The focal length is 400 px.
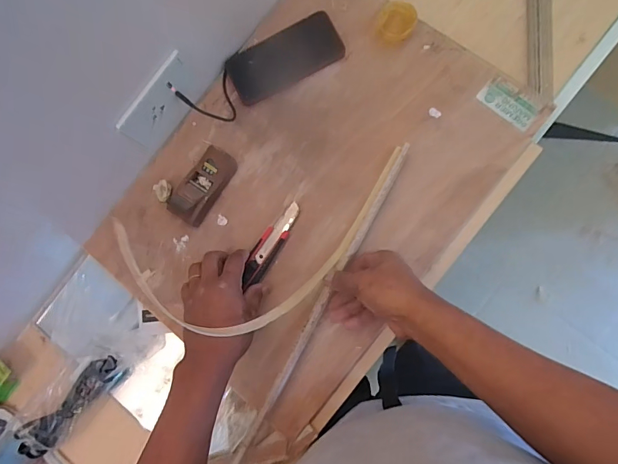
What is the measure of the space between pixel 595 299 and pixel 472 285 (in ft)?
1.159

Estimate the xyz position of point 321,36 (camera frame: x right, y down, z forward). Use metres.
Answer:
(0.016, -0.267, 0.545)

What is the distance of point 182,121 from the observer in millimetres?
552

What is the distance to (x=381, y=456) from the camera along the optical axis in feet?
1.006

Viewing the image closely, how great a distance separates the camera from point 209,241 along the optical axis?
541 mm

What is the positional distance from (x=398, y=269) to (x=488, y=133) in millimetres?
236

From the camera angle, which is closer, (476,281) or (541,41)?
(541,41)

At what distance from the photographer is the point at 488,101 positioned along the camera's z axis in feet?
1.720

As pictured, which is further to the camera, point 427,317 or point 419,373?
point 419,373

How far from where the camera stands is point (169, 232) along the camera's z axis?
0.543 m

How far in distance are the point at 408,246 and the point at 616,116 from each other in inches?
44.90

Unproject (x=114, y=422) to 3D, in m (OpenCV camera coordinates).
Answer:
(-0.274, 0.267, 0.552)

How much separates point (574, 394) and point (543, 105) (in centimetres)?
36.7

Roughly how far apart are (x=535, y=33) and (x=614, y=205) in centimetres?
94.1

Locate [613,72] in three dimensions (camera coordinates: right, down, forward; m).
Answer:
(0.915, -0.481, 1.232)

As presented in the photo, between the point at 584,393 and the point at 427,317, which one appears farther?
the point at 427,317

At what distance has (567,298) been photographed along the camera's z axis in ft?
4.041

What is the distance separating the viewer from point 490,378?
0.341 metres

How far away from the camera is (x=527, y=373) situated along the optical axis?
0.325 metres

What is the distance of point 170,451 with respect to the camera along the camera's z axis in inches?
14.01

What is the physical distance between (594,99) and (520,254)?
1.661 feet

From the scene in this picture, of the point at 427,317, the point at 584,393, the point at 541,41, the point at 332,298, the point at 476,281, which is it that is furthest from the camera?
the point at 476,281

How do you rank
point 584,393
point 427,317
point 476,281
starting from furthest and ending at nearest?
point 476,281 > point 427,317 > point 584,393
